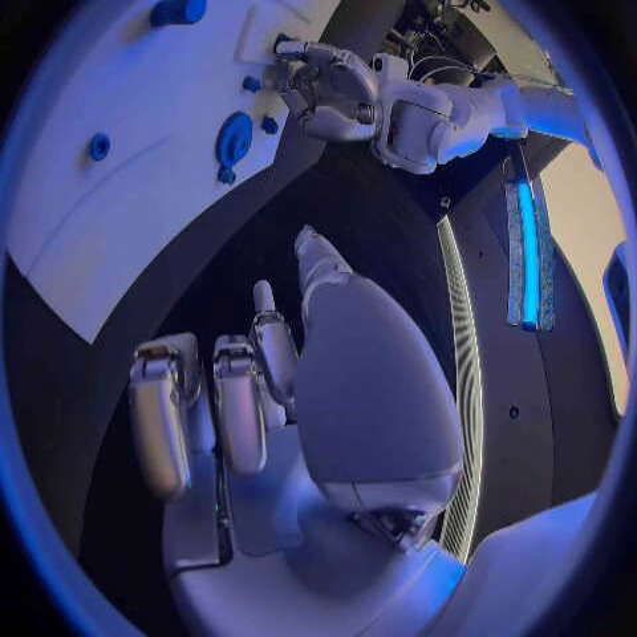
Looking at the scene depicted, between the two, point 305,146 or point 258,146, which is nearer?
point 258,146

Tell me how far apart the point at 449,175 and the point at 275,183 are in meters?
2.900

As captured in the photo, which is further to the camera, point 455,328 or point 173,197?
point 455,328

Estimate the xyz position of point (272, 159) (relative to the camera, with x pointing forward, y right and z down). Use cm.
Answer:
(31.6, -8.9, -27.1)

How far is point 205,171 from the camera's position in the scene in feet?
0.548

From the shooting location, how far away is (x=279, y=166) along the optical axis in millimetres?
374

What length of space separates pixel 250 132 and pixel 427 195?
2.972 metres

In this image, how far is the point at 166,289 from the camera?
0.220 metres

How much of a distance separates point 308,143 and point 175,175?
18.09 inches

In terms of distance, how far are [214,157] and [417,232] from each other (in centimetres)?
204.3

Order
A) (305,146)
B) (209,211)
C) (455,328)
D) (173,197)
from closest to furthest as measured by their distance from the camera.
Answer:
1. (173,197)
2. (209,211)
3. (305,146)
4. (455,328)

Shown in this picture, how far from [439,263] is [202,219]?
7.405 ft

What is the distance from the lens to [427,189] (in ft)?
6.837

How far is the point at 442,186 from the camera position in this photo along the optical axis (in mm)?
1990

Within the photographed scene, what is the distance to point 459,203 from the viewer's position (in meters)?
2.008

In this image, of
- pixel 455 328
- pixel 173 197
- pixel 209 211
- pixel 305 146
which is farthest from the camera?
pixel 455 328

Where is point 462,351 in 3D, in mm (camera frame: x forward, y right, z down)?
(1189, 1252, 219)

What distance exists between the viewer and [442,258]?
185.4 cm

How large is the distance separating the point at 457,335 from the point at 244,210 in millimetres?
1744

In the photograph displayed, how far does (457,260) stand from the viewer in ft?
5.412

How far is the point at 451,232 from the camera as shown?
1913mm

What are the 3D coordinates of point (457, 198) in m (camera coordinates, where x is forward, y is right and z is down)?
(1.987, 2.208, -1.494)
